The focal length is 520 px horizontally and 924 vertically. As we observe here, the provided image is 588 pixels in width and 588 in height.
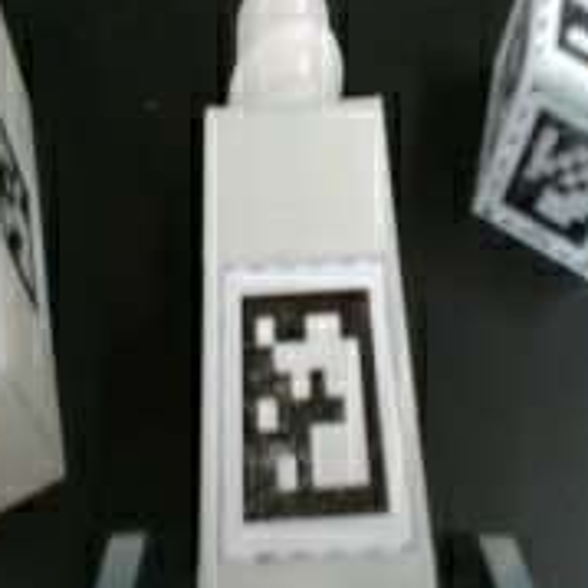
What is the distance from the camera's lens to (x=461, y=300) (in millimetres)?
126

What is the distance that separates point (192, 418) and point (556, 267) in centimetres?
9.1

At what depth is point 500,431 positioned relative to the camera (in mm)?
117

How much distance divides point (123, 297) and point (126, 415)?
0.017 meters

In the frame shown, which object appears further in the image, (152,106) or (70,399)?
(152,106)

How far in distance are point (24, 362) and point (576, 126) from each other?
0.113 metres

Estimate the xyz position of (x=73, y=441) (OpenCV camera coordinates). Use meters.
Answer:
(-0.047, 0.018, 0.109)

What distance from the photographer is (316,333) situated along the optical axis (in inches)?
2.94

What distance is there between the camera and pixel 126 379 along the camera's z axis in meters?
0.114

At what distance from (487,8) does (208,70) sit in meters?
0.082

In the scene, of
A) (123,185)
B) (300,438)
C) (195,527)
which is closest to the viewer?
(300,438)

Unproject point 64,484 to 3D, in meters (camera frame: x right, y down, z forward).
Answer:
(-0.048, 0.022, 0.107)

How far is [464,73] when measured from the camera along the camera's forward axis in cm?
14.6

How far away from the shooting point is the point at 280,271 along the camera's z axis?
0.253 feet

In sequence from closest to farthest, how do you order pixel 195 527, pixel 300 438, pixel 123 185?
pixel 300 438, pixel 195 527, pixel 123 185

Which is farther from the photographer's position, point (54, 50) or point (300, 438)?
point (54, 50)

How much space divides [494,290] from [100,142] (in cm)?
10.0

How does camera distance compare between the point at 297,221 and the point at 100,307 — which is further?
the point at 100,307

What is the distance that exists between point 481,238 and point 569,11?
0.034 m

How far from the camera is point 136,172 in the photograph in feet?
0.424

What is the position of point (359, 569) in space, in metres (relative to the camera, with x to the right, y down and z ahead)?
(0.008, 0.020, 0.068)

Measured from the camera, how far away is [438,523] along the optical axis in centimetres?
11.0

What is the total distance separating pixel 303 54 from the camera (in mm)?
92
